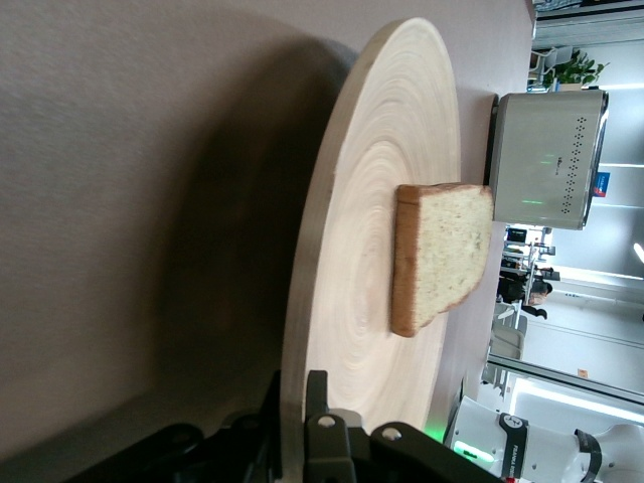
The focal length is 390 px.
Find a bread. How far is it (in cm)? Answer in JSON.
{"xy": [444, 220], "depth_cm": 28.9}
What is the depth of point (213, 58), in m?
0.143
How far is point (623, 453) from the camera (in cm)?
74.1
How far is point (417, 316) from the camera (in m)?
0.290
